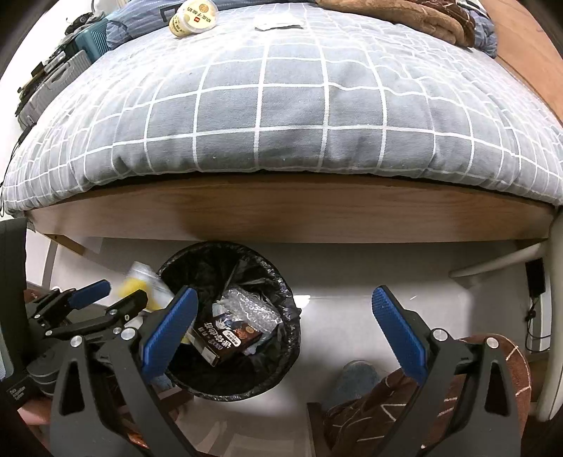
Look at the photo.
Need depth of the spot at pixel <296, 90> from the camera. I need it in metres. The depth is 0.137 m.
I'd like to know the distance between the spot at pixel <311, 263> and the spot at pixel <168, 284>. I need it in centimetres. 38.2 cm or so.
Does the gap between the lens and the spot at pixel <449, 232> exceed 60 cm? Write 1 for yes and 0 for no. 0
